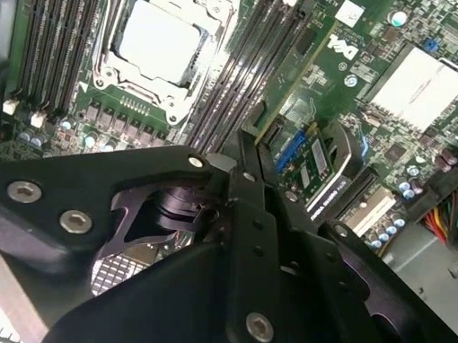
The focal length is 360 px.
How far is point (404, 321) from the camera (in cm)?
9.5
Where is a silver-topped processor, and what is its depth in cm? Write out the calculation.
Location: (162, 39)
Edges: (125, 27), (188, 61)
Span in the image = √((188 - 125)² + (61 - 27)²) = 72 px
Physical span ≈ 4.3 cm
Distance from the camera = focal length × physical span / span in the image = 360 × 4.3 / 72 = 21.5 cm
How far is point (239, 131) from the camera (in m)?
0.162
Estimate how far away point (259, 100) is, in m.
0.242
